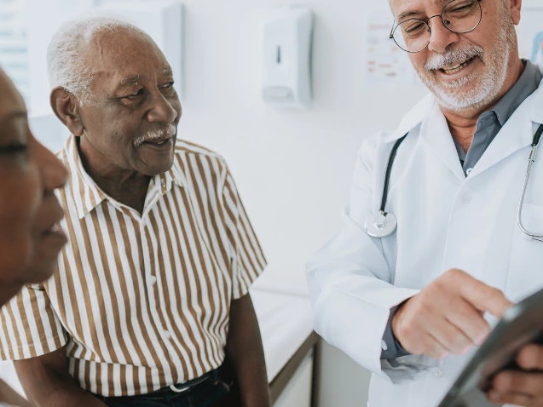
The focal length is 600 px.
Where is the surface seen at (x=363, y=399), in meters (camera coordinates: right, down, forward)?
(0.34, 0.73, 2.25)

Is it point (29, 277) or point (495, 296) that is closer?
point (29, 277)

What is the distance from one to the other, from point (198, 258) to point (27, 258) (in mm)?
783

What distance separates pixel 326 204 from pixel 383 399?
3.23ft

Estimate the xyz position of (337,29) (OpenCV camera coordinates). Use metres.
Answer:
(0.23, -0.61, 2.08)

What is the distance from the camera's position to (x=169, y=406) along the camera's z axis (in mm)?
1309

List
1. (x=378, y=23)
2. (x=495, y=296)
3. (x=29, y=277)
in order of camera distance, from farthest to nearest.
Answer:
(x=378, y=23)
(x=495, y=296)
(x=29, y=277)

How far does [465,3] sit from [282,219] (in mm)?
1238

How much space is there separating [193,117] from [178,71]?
19cm

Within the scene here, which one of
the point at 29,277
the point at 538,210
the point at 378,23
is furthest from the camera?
the point at 378,23

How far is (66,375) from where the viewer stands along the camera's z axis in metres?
1.25

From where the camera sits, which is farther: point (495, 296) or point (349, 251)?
point (349, 251)

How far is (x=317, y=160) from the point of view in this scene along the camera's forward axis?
221cm

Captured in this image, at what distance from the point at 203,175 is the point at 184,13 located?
1.07 metres

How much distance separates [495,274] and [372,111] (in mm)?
1026

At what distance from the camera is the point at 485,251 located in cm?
120

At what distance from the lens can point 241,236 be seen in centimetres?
150

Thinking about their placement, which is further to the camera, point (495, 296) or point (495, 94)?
point (495, 94)

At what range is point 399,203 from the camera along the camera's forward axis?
1.34m

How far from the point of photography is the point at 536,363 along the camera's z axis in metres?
0.77

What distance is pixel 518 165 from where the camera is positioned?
1.22 meters

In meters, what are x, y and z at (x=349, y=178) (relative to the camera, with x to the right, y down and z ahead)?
(0.28, -0.09, 2.18)

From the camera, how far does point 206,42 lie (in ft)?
7.47
